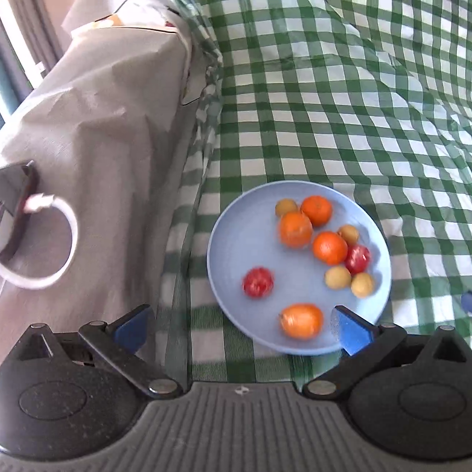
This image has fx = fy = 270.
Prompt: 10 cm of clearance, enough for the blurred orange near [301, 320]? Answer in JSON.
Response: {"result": true}

